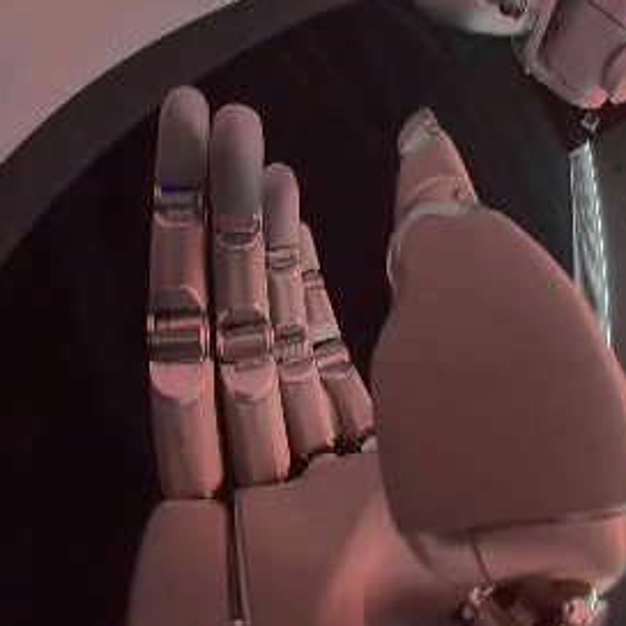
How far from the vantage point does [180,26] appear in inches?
8.40

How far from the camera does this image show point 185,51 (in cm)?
25.0

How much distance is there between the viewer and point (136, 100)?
0.803 feet

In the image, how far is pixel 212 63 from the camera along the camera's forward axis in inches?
11.97

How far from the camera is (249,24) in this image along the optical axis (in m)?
0.300

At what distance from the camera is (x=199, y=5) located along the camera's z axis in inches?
7.96

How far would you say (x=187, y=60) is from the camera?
0.263m
